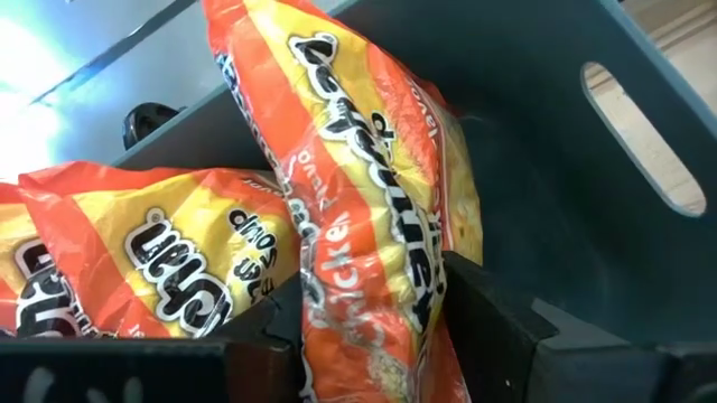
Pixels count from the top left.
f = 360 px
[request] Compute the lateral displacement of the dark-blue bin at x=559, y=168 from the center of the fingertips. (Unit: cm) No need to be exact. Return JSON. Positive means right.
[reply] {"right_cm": 7}
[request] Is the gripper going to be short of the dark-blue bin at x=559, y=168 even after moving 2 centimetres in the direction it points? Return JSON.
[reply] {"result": true}
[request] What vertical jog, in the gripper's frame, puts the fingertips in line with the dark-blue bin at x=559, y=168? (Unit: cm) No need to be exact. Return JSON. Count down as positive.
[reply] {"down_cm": -2}
